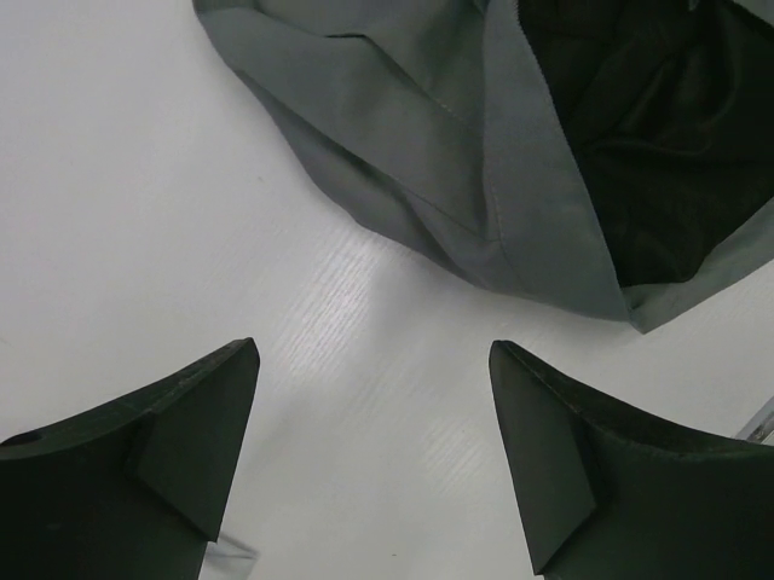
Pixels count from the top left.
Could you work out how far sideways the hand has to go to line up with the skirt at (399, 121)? Right: 0.011 m
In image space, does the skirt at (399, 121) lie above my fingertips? Yes
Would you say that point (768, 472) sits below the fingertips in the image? Yes
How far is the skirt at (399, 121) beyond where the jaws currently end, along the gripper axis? Approx. 0.137 m
